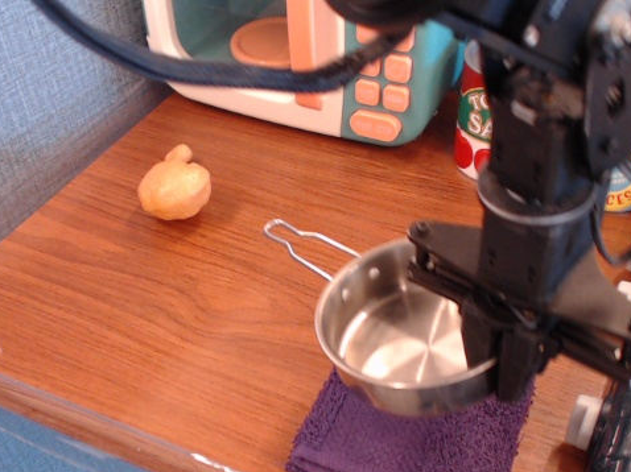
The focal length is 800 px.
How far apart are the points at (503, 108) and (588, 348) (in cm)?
10.3
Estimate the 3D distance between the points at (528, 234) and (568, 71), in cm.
7.4
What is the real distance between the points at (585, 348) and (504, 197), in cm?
7.4
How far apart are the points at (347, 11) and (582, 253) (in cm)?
16.7
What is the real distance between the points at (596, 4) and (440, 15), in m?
0.060
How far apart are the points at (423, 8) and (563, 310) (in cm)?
15.9
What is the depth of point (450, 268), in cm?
34.0
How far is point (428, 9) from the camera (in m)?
0.164
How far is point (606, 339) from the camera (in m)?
0.307
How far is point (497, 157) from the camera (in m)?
0.269
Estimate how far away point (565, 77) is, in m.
0.215
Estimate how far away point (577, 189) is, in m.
0.268
